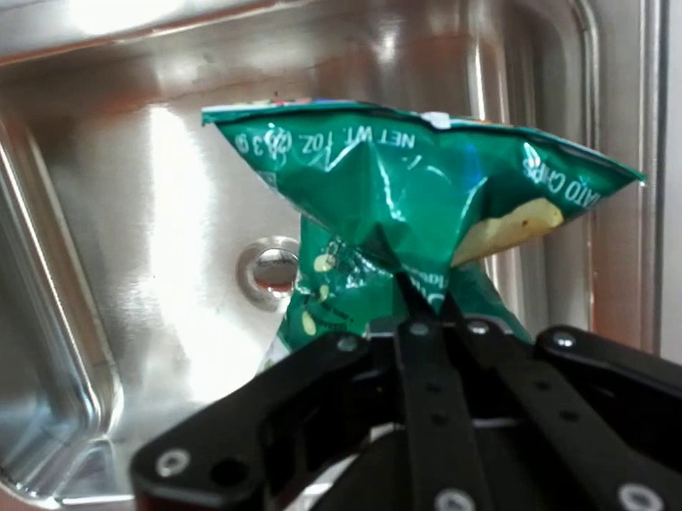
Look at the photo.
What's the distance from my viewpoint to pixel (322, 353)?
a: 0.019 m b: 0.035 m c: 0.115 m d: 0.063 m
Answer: c
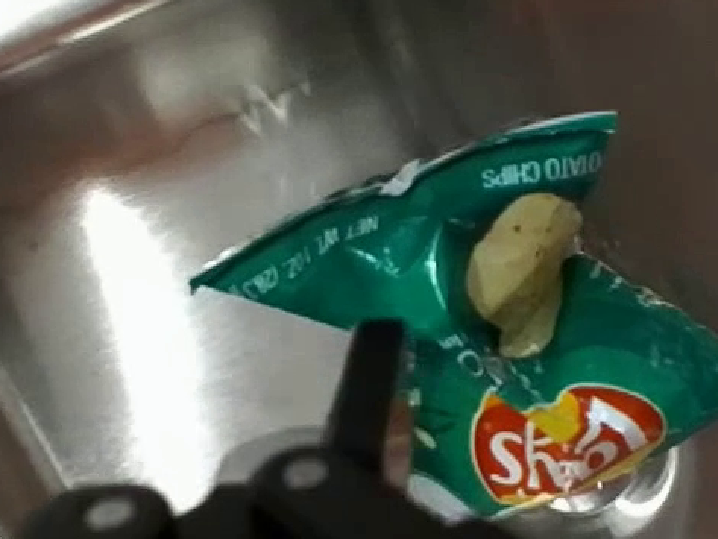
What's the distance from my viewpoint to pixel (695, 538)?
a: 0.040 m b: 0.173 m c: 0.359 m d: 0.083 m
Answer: c
